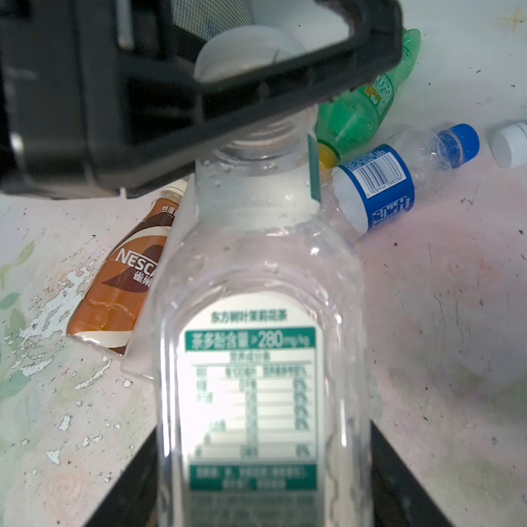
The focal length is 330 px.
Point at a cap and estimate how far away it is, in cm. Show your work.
Location: (514, 139)
Edges: (508, 126), (521, 165)
Apparent size = sqrt((521 - 508)^2 + (165 - 126)^2) = 41 px
Actual size ≈ 3.2 cm
Distance = focal length * actual size / apparent size = 330 * 3.2 / 41 = 25.8 cm
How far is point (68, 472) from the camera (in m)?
0.28
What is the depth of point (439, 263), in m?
0.27
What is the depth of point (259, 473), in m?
0.07
